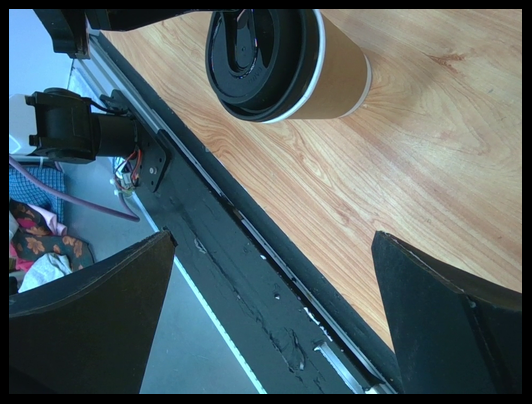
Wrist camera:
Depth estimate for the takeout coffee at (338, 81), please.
23 cm

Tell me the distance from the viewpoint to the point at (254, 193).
38 cm

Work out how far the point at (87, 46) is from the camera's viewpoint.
18 cm

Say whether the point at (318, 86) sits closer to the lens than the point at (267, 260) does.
yes

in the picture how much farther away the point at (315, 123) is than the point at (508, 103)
10 cm

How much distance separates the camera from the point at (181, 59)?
46 cm

